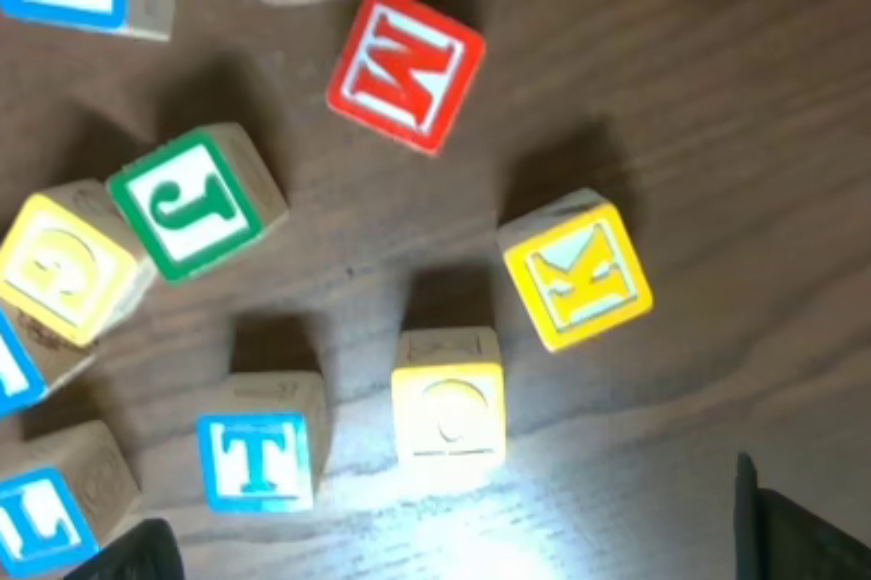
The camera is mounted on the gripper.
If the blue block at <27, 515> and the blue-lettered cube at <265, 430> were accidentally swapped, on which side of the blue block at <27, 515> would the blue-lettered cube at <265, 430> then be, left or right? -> Left
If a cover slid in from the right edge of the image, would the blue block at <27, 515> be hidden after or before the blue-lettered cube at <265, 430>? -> After
